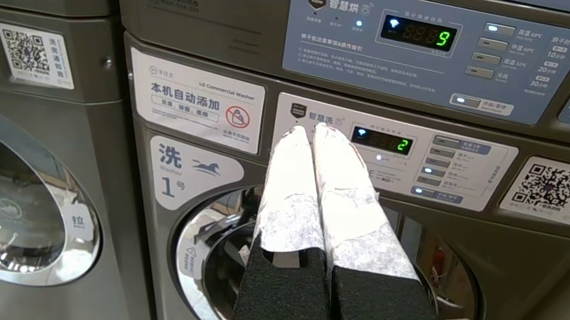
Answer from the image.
range to point <430, 193>: 53.3 cm
relative depth point <98, 222> wrt point <251, 155>: 22.8 cm
depth at point <445, 126>: 47.0 cm
point <251, 155> to point <98, 222> straight line: 40.8 cm
range to point <237, 161>: 57.4 cm
depth of point <13, 248>: 89.7 cm
point <493, 289> depth from viewpoint: 64.0 cm
